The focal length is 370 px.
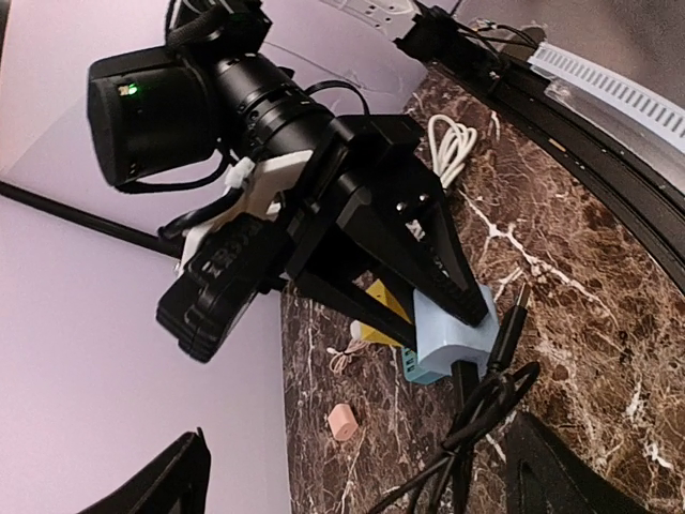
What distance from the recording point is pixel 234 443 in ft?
2.245

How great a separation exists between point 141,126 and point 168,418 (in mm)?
680

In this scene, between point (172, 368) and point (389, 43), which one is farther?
point (172, 368)

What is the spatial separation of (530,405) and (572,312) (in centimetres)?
9.5

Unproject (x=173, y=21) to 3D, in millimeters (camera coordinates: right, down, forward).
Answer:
(-112, -166, 204)

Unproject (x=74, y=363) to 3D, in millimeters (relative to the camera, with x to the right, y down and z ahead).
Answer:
(-536, 217, 608)

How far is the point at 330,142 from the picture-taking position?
144 millimetres

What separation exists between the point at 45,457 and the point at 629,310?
0.849 metres

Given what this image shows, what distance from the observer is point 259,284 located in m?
0.125

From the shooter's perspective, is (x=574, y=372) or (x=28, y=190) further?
(x=28, y=190)

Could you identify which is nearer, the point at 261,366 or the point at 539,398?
the point at 539,398

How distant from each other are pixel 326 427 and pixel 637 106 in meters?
0.635

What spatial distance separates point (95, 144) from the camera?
16.4cm

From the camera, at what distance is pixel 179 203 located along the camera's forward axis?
89.5cm

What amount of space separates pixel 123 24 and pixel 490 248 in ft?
2.627

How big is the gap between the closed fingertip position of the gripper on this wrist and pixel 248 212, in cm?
9.2

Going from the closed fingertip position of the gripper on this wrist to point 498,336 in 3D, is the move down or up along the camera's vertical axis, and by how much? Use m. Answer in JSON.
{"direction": "up", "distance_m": 0.021}

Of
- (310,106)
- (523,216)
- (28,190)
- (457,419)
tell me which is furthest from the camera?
(28,190)

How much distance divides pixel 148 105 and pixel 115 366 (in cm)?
70.3

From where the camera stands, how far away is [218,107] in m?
0.173

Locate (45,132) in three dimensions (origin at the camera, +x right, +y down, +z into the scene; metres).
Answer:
(-0.723, -0.317, 0.686)

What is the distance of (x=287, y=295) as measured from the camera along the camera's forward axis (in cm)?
97.0

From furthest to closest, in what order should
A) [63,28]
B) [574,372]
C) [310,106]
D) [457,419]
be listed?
[63,28], [574,372], [310,106], [457,419]

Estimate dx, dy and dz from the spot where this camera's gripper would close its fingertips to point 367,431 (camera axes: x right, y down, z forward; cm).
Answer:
(4.7, 19.6, 40.0)

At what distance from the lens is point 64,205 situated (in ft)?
2.733

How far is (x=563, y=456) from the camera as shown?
2.51 inches

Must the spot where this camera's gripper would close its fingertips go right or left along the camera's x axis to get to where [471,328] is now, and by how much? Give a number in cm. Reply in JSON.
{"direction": "right", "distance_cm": 6.0}
